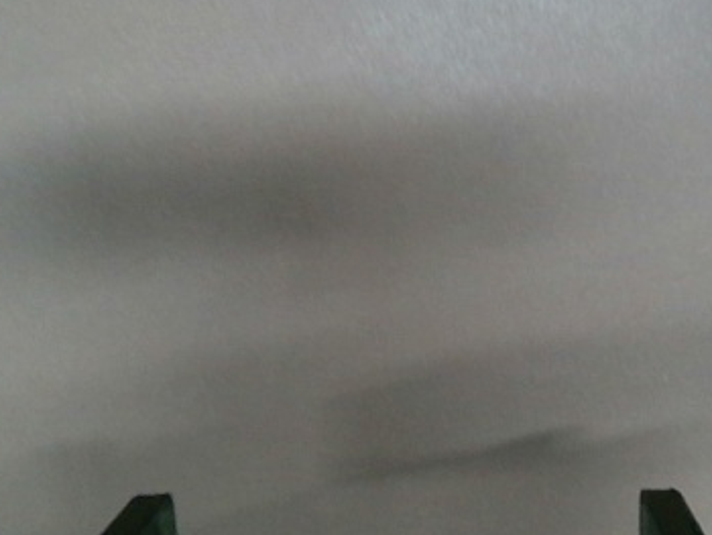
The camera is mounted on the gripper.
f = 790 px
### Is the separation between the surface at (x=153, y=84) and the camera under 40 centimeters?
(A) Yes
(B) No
A

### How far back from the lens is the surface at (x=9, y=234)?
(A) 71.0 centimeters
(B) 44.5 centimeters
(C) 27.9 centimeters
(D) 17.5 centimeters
D

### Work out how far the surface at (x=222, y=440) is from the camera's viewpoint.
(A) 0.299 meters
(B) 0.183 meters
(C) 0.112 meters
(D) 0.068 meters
B

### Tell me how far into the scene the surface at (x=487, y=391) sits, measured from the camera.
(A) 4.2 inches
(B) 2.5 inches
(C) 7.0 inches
C

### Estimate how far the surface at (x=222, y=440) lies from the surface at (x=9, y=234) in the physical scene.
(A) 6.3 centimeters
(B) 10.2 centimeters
A

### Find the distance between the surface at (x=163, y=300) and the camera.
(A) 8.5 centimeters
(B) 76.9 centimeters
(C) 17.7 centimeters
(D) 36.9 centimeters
C

